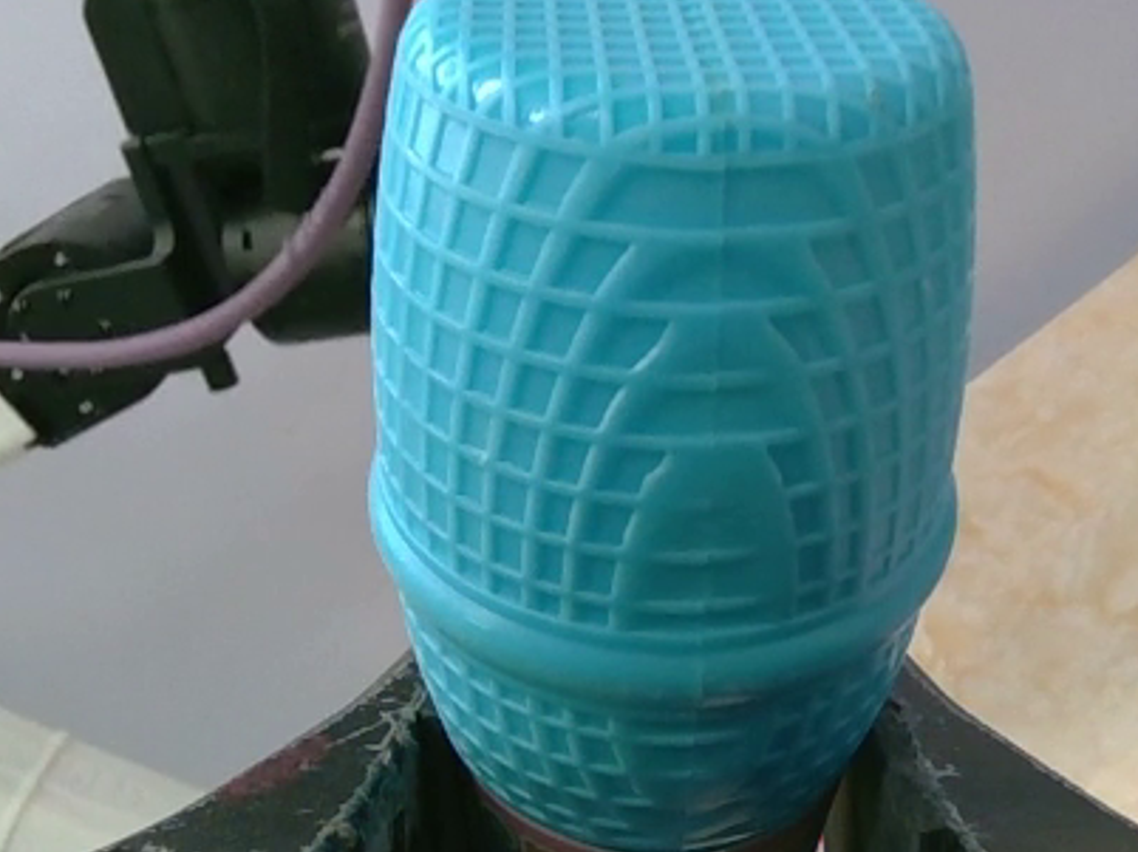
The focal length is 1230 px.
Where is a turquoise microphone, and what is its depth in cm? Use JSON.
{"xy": [677, 182], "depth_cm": 6.5}
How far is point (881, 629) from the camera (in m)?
0.09
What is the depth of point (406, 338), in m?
0.08
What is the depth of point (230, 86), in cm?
34.3
